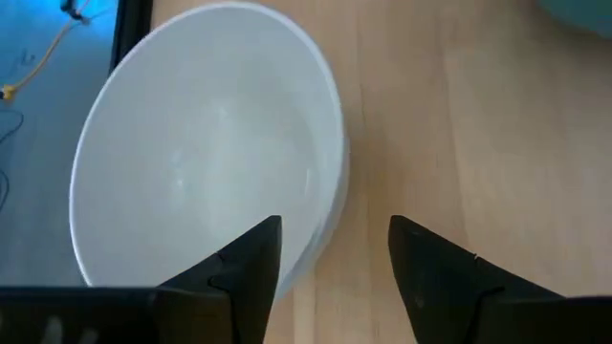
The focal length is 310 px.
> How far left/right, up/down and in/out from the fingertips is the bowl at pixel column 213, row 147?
Approximately 7 cm to the left, 1 cm up and 9 cm forward.
